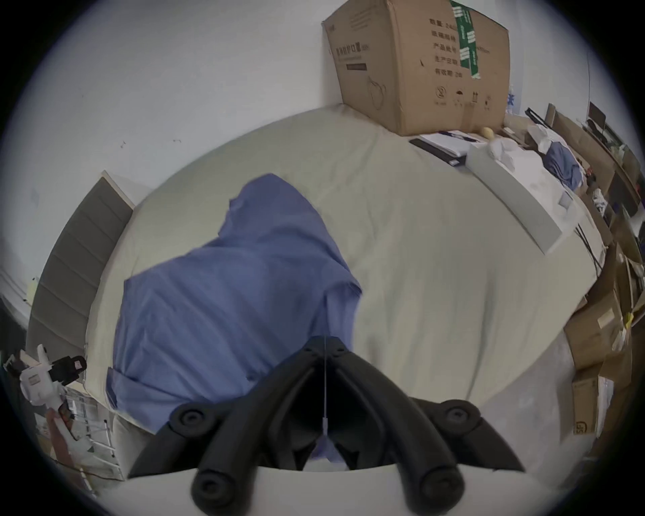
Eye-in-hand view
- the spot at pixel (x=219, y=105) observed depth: 66.6 cm.
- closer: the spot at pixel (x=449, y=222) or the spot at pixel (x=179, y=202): The spot at pixel (x=449, y=222).
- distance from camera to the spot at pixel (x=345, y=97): 73.4 cm.
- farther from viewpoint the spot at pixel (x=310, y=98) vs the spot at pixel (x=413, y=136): The spot at pixel (x=310, y=98).
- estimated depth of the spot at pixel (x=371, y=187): 34.3 cm.
